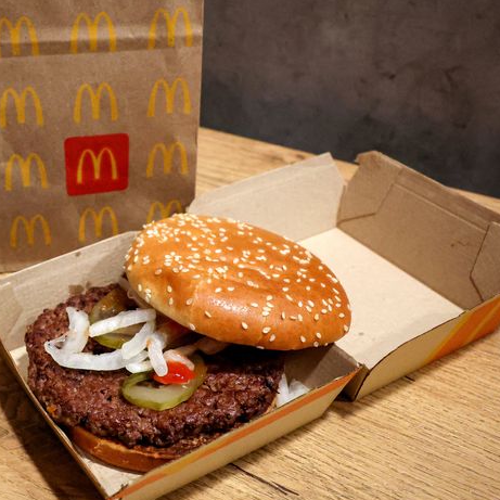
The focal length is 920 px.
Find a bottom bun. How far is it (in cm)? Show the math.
Location: (122, 452)
Endpoints: (72, 440), (180, 456)
Size in pixels = sqrt((180 - 72)^2 + (456 - 440)^2) = 109 px
Actual size: about 4.0 cm
Depth = focal length * actual size / size in pixels = 920 * 4.0 / 109 = 33.8 cm
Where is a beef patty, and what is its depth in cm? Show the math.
Location: (140, 425)
Endpoints: (29, 373), (268, 406)
Size in pixels = sqrt((268 - 29)^2 + (406 - 373)^2) = 241 px
Actual size: about 9.1 cm
Depth = focal length * actual size / size in pixels = 920 * 9.1 / 241 = 34.7 cm
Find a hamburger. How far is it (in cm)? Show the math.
Location: (181, 337)
Endpoints: (48, 412), (324, 266)
Size in pixels = sqrt((324 - 48)^2 + (412 - 266)^2) = 312 px
Actual size: about 12.3 cm
Depth = focal length * actual size / size in pixels = 920 * 12.3 / 312 = 36.3 cm
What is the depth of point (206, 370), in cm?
36.1
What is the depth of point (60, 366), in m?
0.358
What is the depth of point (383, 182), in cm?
47.3
